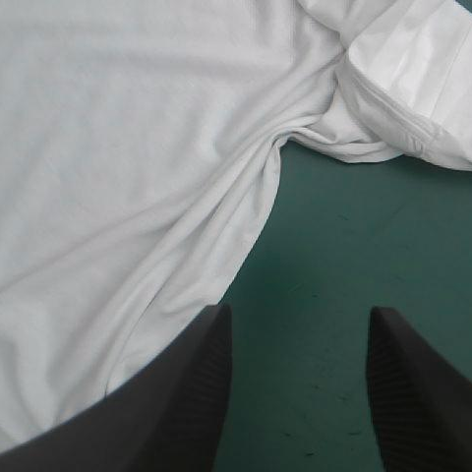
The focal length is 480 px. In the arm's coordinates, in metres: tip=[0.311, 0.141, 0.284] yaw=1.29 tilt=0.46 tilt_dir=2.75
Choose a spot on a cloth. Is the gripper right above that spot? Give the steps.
Cloth: pixel (140, 118)
Where the gripper would land: (277, 289)
Error right in the picture ~ -0.093 m
Error up in the picture ~ 0.110 m
Picture right, in the arm's axes = (cos(yaw), sin(yaw)) = (cos(1.29), sin(1.29)) = (0.277, 0.961)
Picture up, in the arm's axes = (-sin(yaw), cos(yaw)) = (-0.961, 0.277)
Move = error right * picture right + error up * picture up = -0.093 * (0.277, 0.961) + 0.110 * (-0.961, 0.277) = (-0.131, -0.059) m
New position = tip + move = (0.311, 0.141) + (-0.131, -0.059) = (0.180, 0.082) m
Length of the move = sqrt((-0.131)**2 + (-0.059)**2) = 0.144 m
Lined up (within 0.02 m)? 0.144 >= 0.02, so no
